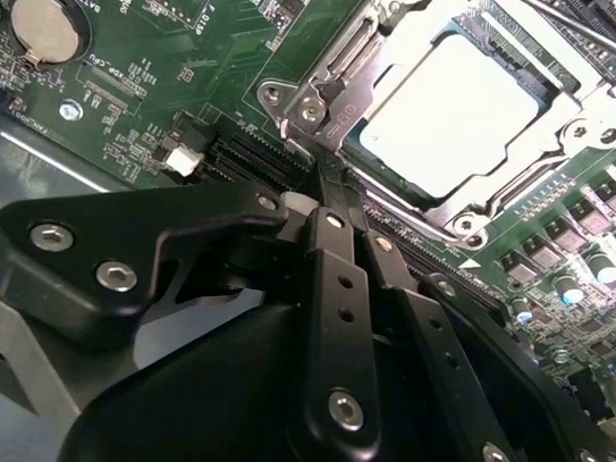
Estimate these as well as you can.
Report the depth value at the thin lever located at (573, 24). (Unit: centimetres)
Somewhere near 12.3 cm.
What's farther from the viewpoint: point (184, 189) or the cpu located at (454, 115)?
Probably the cpu located at (454, 115).
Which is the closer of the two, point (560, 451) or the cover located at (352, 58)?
That would be point (560, 451).
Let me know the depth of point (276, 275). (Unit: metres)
Close to 0.110 m.
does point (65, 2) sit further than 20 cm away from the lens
No.
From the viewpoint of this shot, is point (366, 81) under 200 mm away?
Yes.
